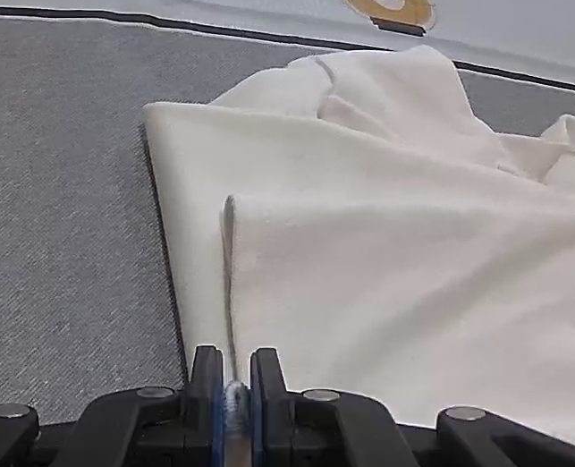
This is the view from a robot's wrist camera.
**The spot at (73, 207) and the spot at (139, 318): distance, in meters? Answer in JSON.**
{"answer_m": 0.049}

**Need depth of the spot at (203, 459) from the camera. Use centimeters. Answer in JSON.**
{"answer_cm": 10.1}

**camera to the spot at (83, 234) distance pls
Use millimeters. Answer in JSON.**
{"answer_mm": 237}

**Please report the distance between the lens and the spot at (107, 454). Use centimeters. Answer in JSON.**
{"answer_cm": 8.4}

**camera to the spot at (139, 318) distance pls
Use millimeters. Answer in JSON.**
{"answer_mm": 232}

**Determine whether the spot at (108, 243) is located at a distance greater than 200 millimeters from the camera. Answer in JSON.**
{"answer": true}

